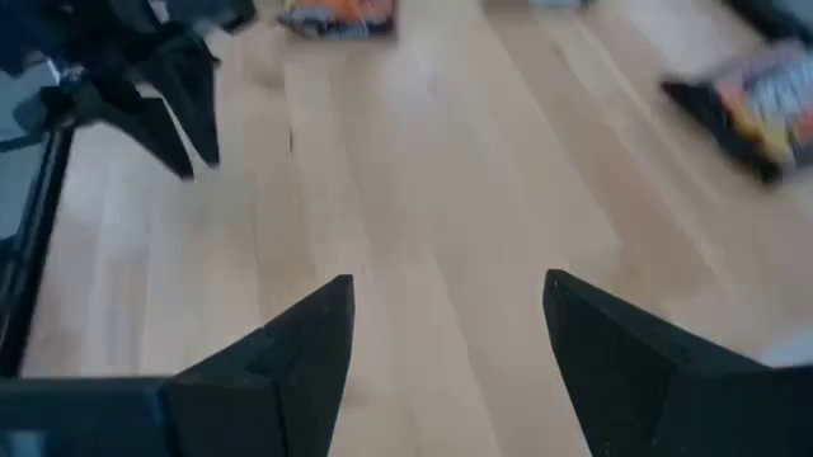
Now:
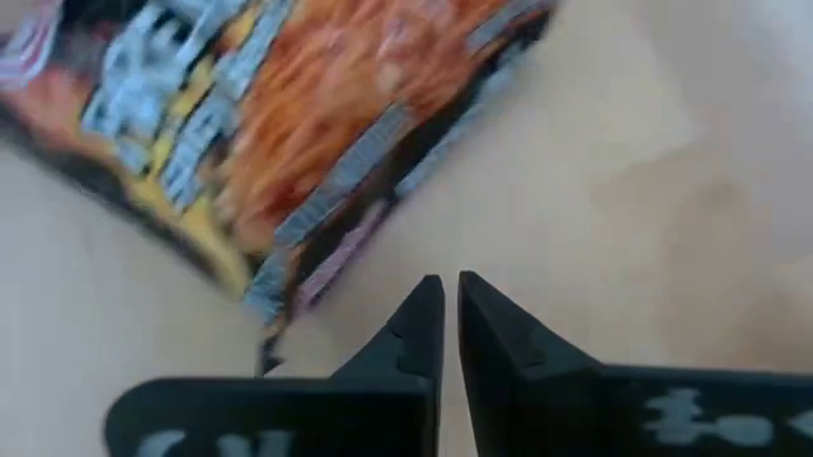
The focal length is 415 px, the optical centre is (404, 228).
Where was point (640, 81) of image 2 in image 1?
[594, 212]
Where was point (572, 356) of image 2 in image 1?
on the gripper
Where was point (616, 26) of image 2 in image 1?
[584, 188]
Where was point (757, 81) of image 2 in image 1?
[652, 214]
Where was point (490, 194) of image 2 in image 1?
[522, 254]
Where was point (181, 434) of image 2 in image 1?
on the gripper
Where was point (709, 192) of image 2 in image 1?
[625, 259]
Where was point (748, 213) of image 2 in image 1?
[645, 270]
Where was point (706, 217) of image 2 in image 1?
[623, 270]
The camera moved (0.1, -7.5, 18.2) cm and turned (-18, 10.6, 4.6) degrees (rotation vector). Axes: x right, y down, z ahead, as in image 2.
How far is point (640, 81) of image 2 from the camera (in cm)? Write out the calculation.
Same point in image 1: (594, 212)
Lens distortion: small
Without the rotation = (594, 212) rotated by (18, -10.6, -4.6) degrees = (509, 68)
Shift in x = 509 - 640 = -131 px
Pixels from centre = 509 - 404 = 105 px
Depth = (focal length * move right - pixels from centre * move ahead) / shift = (415 * 0.1 - 105 * 18.2) / (-131) = (41.5 - 1911) / (-131) = -1869.5 / (-131) = 14.3 cm
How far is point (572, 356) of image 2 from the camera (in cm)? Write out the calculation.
Same point in image 1: it moves with the camera, so can't triangulate
Estimated depth: about 6.3 cm
